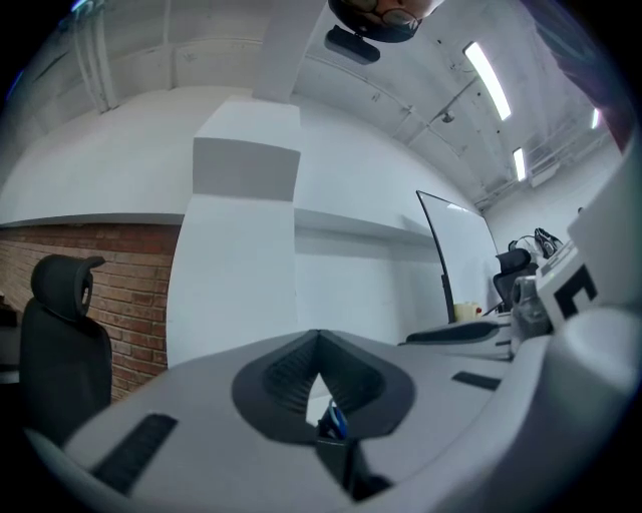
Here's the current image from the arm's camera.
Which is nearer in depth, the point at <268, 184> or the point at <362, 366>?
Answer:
The point at <362, 366>.
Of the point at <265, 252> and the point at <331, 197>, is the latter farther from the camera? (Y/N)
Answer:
Y.
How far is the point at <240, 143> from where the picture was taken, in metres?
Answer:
~0.423 meters.
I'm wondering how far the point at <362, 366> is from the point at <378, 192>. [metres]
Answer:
~1.050 meters.
